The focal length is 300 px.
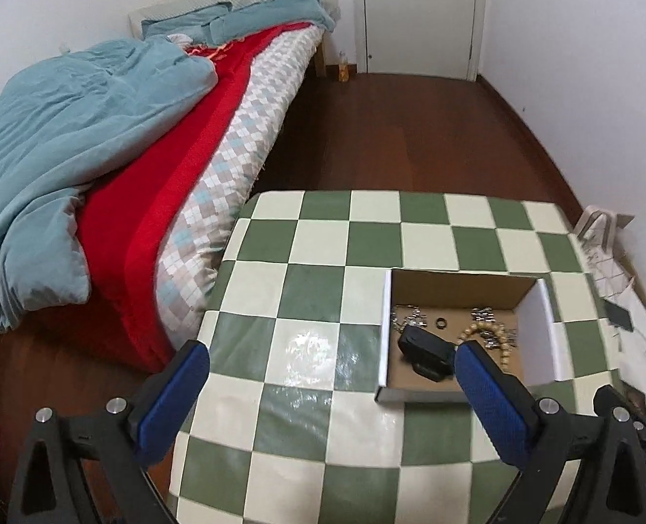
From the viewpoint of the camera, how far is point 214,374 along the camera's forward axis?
0.31m

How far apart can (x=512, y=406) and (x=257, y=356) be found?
29.0 centimetres

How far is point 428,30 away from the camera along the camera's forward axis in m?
1.52

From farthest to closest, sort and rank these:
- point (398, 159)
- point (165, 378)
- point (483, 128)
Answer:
1. point (483, 128)
2. point (398, 159)
3. point (165, 378)

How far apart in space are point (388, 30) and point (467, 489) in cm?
230.4

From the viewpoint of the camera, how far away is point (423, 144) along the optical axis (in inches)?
49.93

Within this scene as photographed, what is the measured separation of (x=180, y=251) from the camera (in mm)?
400

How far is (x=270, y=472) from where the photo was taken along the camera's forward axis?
242 millimetres

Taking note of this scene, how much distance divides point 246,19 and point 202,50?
0.33m

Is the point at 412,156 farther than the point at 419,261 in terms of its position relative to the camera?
Yes

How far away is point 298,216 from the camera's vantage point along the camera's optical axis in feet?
1.44

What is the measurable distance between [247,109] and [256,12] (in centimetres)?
127.4

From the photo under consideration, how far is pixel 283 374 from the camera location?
1.001ft

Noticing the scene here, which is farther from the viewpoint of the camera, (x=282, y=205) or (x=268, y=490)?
(x=282, y=205)

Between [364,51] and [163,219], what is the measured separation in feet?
6.67

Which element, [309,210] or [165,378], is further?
[309,210]

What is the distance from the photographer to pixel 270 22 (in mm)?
1257

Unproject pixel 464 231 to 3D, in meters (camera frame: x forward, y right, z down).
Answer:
(0.396, 0.203, -0.043)

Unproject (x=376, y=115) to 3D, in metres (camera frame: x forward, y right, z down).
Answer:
(1.465, 0.286, -0.792)

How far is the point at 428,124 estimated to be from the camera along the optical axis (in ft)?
4.53

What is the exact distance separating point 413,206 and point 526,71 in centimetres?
151.7

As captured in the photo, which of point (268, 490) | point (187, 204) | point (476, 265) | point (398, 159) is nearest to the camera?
point (268, 490)

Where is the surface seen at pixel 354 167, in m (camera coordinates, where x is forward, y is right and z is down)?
(1.195, 0.128, -0.391)
